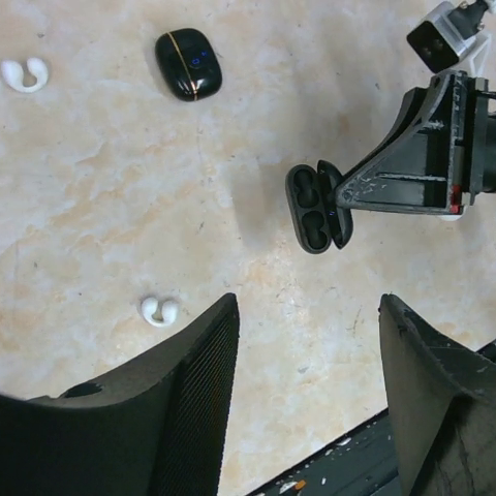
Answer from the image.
claw tip to the white earbud seen at (x=11, y=69) distance - 11.3 inches
